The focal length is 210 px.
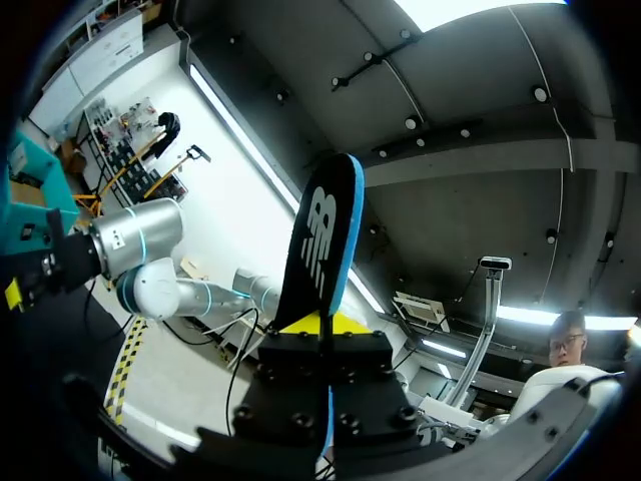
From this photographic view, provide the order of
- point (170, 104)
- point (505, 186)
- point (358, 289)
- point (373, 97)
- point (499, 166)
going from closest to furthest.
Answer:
point (499, 166), point (505, 186), point (373, 97), point (170, 104), point (358, 289)

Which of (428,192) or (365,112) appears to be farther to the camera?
(428,192)

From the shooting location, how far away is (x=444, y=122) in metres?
1.641

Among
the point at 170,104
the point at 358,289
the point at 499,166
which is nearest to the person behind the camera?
the point at 499,166

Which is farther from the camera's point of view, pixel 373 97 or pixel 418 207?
pixel 418 207

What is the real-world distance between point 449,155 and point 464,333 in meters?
3.582

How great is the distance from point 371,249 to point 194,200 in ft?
10.223

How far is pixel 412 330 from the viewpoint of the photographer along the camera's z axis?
174.18 inches

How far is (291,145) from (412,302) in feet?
10.750

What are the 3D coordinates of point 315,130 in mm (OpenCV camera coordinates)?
(-182, -1560, 2934)

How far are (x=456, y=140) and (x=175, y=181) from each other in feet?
10.500

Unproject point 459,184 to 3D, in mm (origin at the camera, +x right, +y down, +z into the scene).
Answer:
(1505, -559, 2039)

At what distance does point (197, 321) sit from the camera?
8.517 feet

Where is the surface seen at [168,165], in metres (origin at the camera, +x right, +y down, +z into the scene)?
(-2.281, -0.970, 2.271)

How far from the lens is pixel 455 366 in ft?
14.289

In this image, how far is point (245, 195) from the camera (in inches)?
118.10

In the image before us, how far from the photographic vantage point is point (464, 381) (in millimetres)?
412

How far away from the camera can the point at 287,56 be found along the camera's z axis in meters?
2.063

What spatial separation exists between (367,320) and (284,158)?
3.775 meters

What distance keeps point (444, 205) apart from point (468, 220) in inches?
15.00

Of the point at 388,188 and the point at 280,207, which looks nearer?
the point at 388,188

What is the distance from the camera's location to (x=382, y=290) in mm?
4129

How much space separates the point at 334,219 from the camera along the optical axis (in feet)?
0.399
